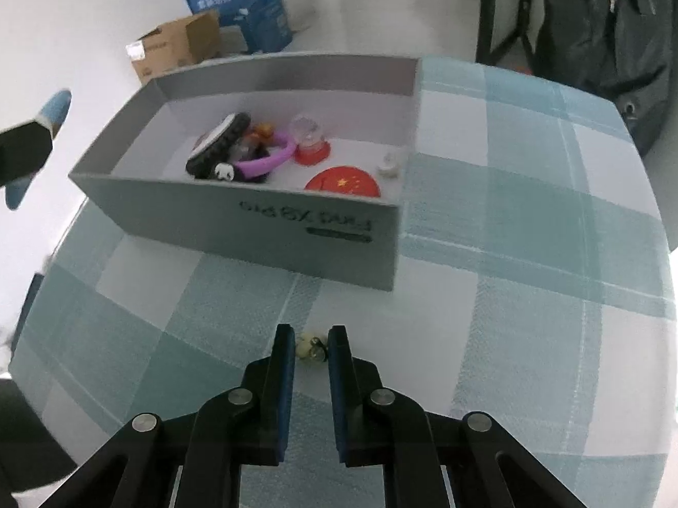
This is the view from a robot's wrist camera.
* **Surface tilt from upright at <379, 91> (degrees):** 4
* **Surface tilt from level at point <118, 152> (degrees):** 89
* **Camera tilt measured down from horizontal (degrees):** 61
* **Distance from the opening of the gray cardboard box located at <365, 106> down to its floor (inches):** 2.4
